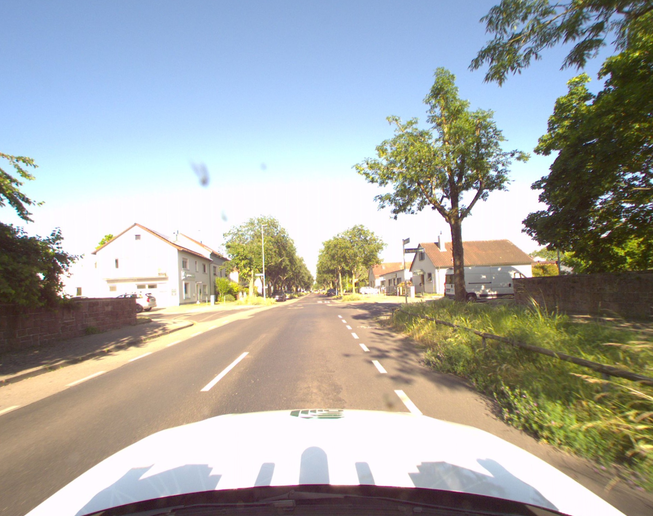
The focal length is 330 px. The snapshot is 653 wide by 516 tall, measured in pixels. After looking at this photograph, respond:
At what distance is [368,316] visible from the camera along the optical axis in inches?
626

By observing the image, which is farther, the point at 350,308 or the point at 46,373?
the point at 350,308

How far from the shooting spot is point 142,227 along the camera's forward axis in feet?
112

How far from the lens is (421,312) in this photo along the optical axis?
35.7ft

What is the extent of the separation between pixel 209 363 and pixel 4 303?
22.5ft

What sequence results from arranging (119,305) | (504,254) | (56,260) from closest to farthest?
1. (56,260)
2. (119,305)
3. (504,254)

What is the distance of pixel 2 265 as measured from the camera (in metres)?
7.33

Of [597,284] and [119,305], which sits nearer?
[597,284]

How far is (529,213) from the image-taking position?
13682mm

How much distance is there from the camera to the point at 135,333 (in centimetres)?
1196

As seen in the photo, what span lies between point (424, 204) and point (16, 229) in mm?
12474

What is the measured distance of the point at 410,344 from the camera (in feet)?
27.8

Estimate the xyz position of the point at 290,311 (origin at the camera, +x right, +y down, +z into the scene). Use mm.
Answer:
(-2207, 3207, 19284)

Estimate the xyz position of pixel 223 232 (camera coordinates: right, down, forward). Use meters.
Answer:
(-13.66, -3.20, 42.98)

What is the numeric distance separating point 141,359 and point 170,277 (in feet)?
96.3

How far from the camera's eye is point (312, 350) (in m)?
7.70

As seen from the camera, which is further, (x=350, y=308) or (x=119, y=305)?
(x=350, y=308)

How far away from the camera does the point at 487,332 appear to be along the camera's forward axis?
20.0 feet

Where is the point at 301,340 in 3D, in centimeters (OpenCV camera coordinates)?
(-75, 234, 921)

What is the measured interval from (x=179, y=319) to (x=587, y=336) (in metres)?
18.8

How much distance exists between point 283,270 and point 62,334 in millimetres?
43778

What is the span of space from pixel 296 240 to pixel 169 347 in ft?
131

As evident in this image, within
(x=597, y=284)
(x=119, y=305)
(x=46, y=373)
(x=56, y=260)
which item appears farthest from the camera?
(x=119, y=305)
